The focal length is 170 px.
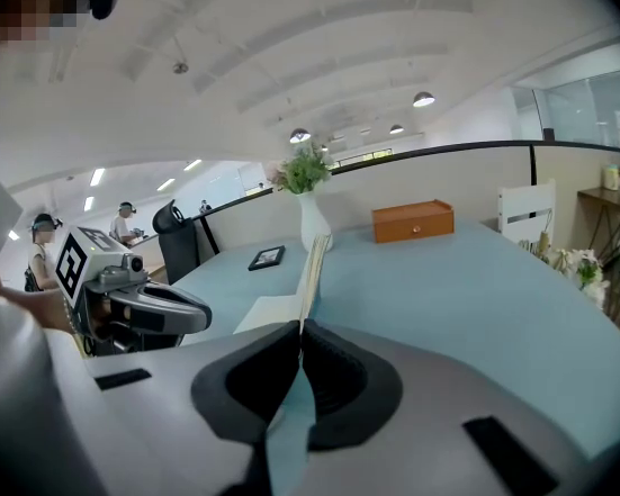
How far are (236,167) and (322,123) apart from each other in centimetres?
323.3

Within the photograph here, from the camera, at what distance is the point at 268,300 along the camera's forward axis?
365 millimetres

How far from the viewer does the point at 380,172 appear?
0.613m

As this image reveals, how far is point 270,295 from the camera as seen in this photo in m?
0.402

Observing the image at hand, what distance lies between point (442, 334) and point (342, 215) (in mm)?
587

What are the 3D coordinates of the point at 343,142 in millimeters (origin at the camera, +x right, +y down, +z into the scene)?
(1300, -3967, 5697)

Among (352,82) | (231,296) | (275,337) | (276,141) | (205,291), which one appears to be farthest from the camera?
(276,141)

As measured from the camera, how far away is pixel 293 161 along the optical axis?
0.430 m

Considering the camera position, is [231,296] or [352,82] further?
[352,82]

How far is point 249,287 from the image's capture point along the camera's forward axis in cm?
46.5

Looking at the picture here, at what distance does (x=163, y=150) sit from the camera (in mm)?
1991

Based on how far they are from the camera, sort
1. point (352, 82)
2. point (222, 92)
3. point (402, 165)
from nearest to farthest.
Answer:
point (402, 165)
point (222, 92)
point (352, 82)

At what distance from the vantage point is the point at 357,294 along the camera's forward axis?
33.0cm

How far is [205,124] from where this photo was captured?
2.610 meters

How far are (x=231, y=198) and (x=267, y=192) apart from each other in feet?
17.034

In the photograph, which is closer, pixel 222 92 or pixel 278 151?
pixel 222 92

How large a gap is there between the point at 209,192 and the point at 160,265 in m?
4.704

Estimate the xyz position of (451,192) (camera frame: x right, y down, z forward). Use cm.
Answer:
(58.0, -21.6, 56.2)

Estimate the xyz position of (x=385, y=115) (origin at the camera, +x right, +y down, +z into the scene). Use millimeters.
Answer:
(2526, -4323, 4449)

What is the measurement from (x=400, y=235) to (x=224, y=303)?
0.530m

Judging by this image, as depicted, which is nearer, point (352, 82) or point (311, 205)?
point (311, 205)

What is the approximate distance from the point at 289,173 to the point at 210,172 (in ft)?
18.910

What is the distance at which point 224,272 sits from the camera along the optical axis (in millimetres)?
613
